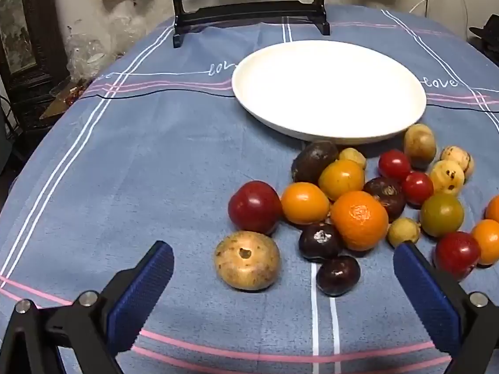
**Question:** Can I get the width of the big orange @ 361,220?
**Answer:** 36 millimetres

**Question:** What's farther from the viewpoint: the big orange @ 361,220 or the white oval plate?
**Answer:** the white oval plate

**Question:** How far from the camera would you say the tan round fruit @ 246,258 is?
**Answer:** 173 millimetres

